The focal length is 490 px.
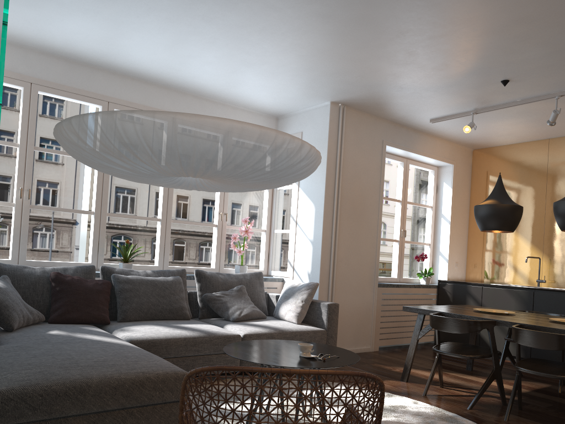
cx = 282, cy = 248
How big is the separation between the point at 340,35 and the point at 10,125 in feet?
191

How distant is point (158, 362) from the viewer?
2712 millimetres

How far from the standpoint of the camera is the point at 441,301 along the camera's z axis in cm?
653

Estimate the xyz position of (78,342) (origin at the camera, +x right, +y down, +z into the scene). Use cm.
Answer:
(-129, 59, 307)

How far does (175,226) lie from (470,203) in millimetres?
48784

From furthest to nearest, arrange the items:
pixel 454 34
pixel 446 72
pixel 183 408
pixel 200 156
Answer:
pixel 446 72
pixel 454 34
pixel 200 156
pixel 183 408

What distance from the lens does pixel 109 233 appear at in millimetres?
52552

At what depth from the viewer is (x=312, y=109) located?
5575 millimetres

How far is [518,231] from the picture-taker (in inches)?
255

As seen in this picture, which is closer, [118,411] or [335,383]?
[118,411]

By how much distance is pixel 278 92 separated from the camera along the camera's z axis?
515 cm

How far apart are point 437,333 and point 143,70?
145 inches

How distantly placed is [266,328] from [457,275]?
3731 mm

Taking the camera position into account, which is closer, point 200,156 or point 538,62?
point 200,156

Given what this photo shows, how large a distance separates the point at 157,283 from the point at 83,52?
2.19 m

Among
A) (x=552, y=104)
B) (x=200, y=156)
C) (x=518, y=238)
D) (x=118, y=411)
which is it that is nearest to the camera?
(x=200, y=156)

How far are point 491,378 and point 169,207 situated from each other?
349 centimetres

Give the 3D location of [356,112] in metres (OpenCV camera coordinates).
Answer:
(0.84, -1.56, 5.58)

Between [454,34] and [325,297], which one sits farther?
[325,297]

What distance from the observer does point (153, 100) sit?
16.7 feet

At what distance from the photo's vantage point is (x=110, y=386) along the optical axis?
7.78 ft

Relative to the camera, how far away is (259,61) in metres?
4.36

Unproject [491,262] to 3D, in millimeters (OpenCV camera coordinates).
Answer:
(2897, 191, 6750)
